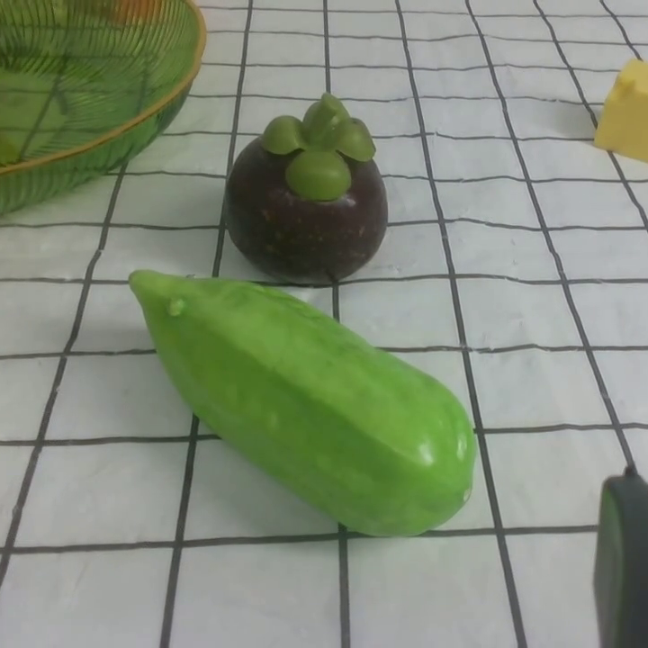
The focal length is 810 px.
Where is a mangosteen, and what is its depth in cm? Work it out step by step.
Pixel: (305, 203)
Endpoints: (269, 124), (345, 276)
Apparent size = sqrt((345 - 269)**2 + (276 - 124)**2) = 170 px
Real size ~ 6.5 cm
Depth = focal length * real size / apparent size = 810 * 6.5 / 170 = 31.0 cm
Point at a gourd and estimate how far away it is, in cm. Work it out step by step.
Pixel: (310, 404)
Endpoints: (250, 461), (341, 324)
Apparent size = sqrt((341 - 250)**2 + (461 - 324)**2) = 164 px
Real size ~ 4.9 cm
Depth = focal length * real size / apparent size = 810 * 4.9 / 164 = 24.2 cm
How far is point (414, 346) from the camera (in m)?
0.315
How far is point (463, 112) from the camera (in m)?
0.452
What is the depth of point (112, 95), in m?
0.438
